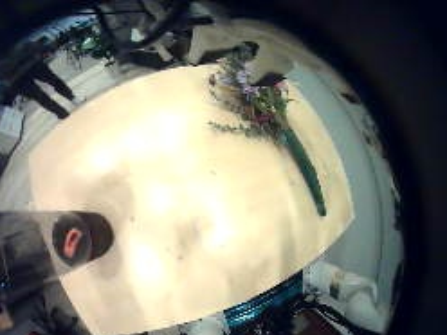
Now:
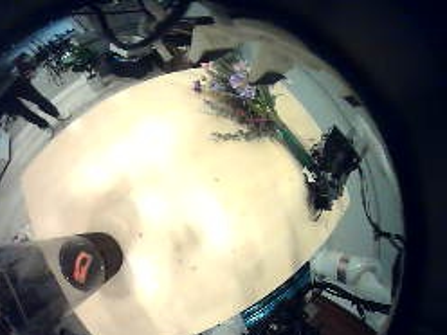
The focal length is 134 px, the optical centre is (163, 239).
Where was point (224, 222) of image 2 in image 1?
[217, 216]
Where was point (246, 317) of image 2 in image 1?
[229, 317]
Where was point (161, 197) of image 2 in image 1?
[157, 184]
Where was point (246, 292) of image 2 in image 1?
[231, 289]
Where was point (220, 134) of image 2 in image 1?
[225, 129]
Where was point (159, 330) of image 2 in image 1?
[141, 315]
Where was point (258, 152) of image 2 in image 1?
[259, 151]
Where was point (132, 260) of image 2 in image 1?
[122, 242]
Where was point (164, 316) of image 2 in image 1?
[148, 301]
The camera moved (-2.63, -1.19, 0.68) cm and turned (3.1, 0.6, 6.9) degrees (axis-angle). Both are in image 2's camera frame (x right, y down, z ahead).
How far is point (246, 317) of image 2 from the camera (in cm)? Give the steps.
Same point in image 1: (229, 317)
Lens distortion: too large to triangulate
Estimated depth ≈ 36.6 cm
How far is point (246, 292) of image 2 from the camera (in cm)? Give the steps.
Same point in image 1: (231, 289)
Lens distortion: too large to triangulate
Estimated depth ≈ 30.6 cm
